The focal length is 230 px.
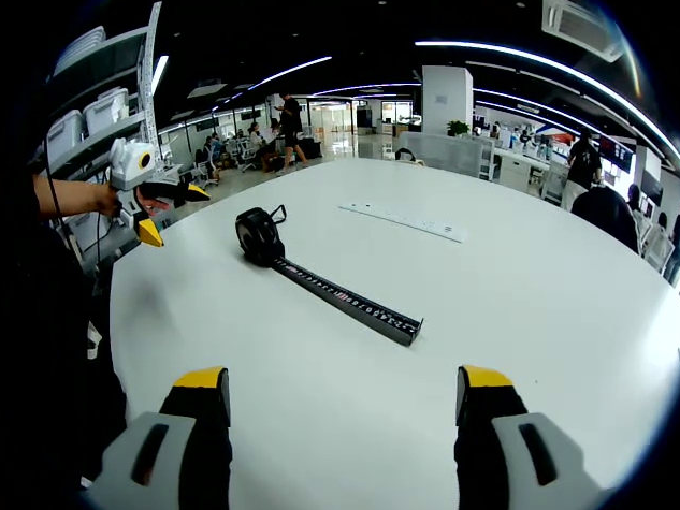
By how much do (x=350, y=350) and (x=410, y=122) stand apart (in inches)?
242.36

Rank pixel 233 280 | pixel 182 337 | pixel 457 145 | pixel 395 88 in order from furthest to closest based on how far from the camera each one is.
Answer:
pixel 395 88, pixel 457 145, pixel 233 280, pixel 182 337

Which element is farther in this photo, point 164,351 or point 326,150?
point 326,150

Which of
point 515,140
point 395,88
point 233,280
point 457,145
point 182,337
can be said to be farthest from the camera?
point 395,88

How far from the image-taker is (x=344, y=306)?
0.865 feet

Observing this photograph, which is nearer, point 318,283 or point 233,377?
point 233,377

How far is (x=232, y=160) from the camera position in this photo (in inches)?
194.83

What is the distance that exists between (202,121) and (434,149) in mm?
6302

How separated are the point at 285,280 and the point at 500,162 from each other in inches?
124.83

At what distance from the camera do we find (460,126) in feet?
8.665

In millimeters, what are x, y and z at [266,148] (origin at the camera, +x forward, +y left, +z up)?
(4401, 1595, 2329)

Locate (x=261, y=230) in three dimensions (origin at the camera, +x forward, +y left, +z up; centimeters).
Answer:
(33.0, 11.9, 3.8)

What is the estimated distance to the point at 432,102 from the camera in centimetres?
395.1

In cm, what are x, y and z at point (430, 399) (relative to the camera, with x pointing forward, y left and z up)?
(16.4, -8.2, -13.1)

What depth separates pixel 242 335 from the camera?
0.788 feet

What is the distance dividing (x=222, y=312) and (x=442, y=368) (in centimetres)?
27.5

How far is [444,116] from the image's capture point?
3955mm

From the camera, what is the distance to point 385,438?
0.139 meters

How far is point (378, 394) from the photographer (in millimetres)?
176

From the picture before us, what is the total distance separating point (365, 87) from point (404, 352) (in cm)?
677.2

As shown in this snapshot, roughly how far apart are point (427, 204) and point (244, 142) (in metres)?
5.290

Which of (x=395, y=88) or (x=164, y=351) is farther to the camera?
(x=395, y=88)

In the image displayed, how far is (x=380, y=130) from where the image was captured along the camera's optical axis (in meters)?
5.375
